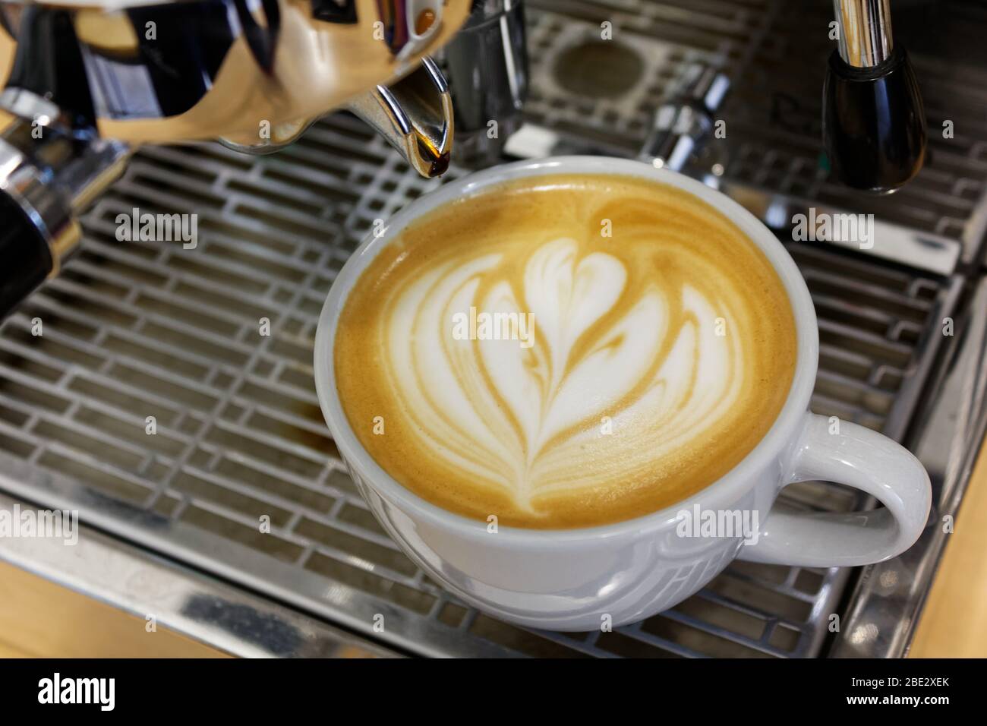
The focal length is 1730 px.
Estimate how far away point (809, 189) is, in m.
0.467
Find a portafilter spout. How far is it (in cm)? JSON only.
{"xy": [413, 117], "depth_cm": 36.6}
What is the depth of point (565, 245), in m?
0.407
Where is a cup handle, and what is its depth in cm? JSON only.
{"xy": [849, 528], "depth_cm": 37.7}
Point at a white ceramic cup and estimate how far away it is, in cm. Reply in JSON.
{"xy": [645, 541], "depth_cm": 34.4}
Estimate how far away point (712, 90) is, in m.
0.464
